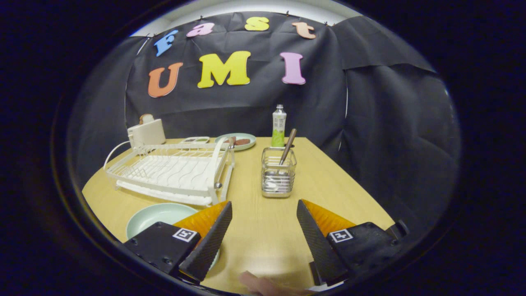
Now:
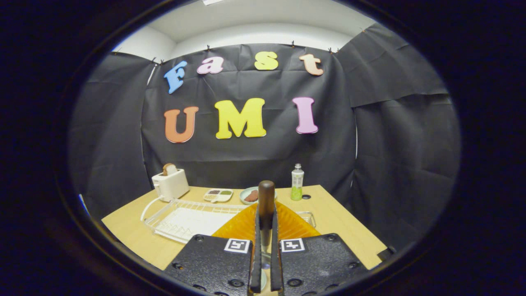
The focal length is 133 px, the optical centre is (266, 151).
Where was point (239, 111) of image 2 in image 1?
[223, 62]
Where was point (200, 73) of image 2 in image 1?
[189, 36]
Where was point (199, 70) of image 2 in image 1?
[188, 34]
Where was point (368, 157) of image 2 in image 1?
[359, 117]
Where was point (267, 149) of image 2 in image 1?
[250, 96]
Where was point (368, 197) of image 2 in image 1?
[358, 160]
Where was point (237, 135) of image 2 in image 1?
[219, 83]
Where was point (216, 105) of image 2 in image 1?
[200, 58]
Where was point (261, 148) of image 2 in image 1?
[243, 95]
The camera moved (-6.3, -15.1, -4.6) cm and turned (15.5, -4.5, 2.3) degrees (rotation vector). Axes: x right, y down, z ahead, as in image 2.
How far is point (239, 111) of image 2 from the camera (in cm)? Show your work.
Same point in image 1: (223, 62)
Lens distortion: too large to triangulate
Depth by eye ≈ 87.6 cm
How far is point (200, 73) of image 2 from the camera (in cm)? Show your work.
Same point in image 1: (189, 36)
Lens distortion: too large to triangulate
Depth by eye ≈ 80.0 cm
